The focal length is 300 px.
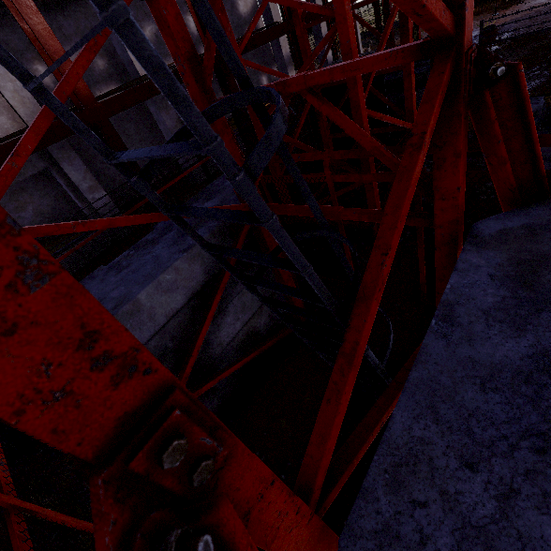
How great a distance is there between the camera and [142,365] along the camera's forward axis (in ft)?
1.76

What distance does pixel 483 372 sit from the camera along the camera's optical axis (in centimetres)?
149

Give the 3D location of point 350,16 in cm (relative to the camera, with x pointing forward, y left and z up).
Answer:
(412, -107, 368)

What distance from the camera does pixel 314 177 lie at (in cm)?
425

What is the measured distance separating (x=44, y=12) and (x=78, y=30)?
1100 millimetres

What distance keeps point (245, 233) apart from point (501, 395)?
3061 millimetres

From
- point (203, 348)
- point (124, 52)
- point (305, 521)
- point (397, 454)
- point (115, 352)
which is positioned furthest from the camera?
point (124, 52)

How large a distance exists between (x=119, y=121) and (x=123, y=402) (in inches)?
659

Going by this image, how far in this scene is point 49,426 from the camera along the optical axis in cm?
45

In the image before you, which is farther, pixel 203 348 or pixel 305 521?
pixel 203 348

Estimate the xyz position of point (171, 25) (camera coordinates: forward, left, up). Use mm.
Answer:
(2635, 932, 2237)

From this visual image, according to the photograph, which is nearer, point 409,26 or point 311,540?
point 311,540

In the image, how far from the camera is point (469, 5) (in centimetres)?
152

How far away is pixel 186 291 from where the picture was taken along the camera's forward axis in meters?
3.63

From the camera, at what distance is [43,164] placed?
9.04 m

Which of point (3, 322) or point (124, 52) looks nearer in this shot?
point (3, 322)

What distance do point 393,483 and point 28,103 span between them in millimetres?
11745

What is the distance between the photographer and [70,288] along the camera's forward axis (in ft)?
1.41

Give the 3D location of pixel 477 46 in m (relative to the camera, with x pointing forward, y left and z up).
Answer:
(1.69, -1.18, 1.34)

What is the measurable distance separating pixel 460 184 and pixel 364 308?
1407 millimetres

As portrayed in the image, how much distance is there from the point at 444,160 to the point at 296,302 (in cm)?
325

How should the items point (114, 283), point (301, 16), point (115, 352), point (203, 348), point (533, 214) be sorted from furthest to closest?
point (301, 16), point (203, 348), point (114, 283), point (533, 214), point (115, 352)

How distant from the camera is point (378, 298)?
56.8 inches
